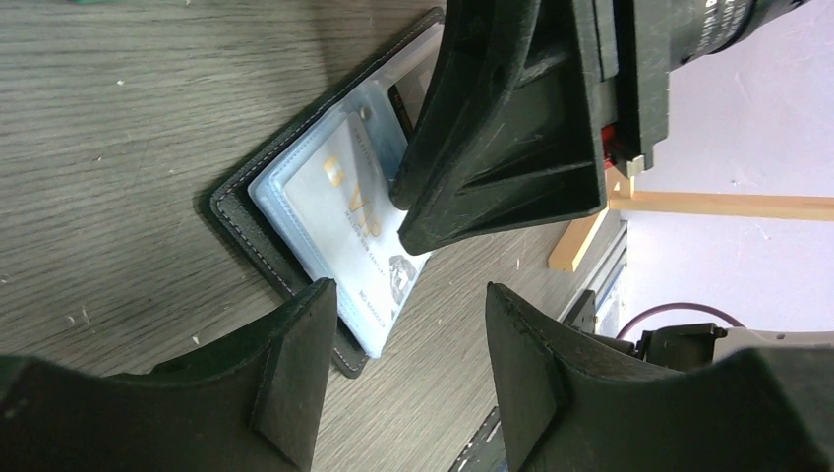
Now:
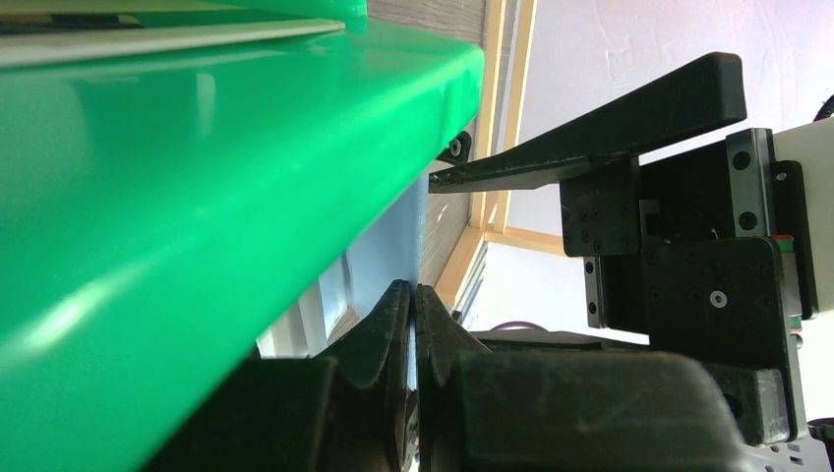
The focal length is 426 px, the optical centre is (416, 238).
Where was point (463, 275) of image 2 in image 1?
[583, 243]
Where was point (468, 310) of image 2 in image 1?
[608, 293]
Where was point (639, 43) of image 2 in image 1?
out of view
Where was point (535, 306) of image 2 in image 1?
[696, 291]
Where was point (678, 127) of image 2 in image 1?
out of view
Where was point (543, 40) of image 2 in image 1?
out of view
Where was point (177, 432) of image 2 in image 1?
on the gripper
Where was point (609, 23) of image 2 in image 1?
out of view
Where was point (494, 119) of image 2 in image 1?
hidden
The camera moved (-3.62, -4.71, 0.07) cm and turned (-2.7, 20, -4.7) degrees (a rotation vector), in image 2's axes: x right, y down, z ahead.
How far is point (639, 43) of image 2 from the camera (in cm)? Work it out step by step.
Match in image 1: out of view, so can't triangulate
Depth: about 55.6 cm
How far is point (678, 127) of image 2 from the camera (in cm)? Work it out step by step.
Match in image 1: out of view, so can't triangulate
Depth: about 13.6 cm
